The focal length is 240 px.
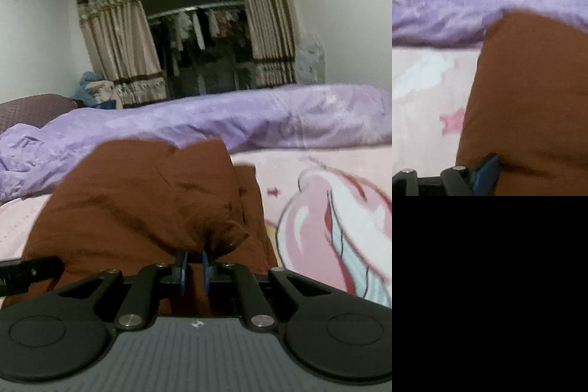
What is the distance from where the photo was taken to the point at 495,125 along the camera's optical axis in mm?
178

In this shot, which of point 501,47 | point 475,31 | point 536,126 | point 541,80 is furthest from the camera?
point 475,31

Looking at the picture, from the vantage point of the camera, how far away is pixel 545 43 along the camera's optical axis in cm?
25.6

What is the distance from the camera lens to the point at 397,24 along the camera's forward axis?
0.51m

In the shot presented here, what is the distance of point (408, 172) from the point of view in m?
0.10

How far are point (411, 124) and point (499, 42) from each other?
15.9 centimetres

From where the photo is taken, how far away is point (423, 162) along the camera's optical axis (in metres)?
0.26

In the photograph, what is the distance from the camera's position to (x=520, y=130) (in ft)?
0.54

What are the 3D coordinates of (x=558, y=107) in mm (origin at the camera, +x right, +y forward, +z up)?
(53, 176, -8)

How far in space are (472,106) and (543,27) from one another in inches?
5.97

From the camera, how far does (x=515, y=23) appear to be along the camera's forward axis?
309 mm

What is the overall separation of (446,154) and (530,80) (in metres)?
0.13

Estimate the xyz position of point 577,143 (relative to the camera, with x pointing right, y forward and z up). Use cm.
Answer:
(5.9, 15.0, -3.1)

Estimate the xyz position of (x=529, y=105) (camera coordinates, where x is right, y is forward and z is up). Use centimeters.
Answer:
(3.1, 18.3, -0.6)

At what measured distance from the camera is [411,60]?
46.3cm

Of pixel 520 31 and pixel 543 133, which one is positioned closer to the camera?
pixel 543 133

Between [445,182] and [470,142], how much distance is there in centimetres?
8.5

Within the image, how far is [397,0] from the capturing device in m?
0.65

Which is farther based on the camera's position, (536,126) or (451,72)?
(451,72)

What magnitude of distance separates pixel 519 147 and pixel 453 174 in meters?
0.07

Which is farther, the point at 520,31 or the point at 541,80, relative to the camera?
the point at 520,31

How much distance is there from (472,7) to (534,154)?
0.51m

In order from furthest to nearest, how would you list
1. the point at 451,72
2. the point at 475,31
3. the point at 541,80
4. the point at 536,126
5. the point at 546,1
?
1. the point at 546,1
2. the point at 475,31
3. the point at 451,72
4. the point at 541,80
5. the point at 536,126
